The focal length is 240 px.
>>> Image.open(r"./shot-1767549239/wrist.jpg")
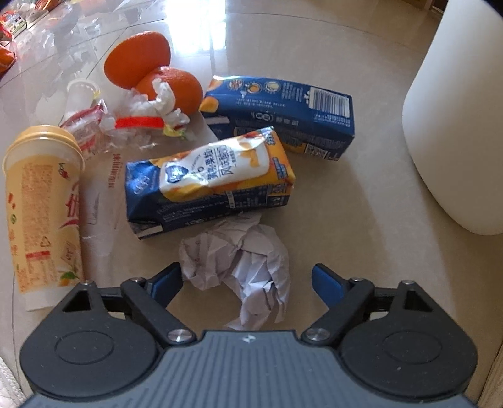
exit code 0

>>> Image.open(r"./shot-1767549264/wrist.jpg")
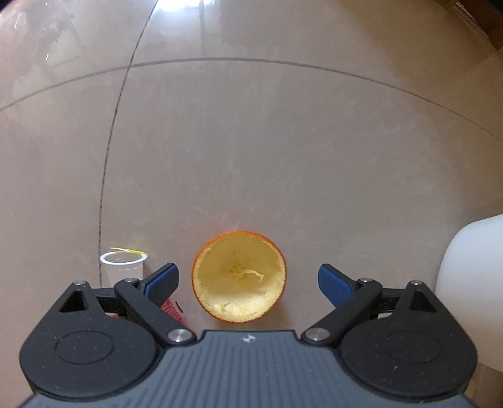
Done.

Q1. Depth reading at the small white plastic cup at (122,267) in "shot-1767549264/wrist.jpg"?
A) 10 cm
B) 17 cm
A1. B

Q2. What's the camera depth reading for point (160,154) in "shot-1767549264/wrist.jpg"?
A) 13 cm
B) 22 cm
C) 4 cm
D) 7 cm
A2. B

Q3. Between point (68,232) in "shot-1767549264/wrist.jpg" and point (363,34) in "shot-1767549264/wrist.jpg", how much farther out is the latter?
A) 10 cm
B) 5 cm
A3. A

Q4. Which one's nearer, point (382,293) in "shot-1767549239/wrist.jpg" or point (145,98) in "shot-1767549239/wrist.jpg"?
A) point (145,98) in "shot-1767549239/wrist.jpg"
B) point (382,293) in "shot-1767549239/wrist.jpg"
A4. B

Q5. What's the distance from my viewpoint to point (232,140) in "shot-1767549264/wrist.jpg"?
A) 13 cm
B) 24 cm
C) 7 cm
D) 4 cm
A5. B

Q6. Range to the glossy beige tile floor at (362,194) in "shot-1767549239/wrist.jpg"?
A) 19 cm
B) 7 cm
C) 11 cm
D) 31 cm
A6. A

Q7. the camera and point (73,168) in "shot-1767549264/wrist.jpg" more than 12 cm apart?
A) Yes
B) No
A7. A

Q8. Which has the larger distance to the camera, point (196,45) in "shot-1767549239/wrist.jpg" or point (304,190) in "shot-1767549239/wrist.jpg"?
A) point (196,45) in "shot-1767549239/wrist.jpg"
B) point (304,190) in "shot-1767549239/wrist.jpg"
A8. A

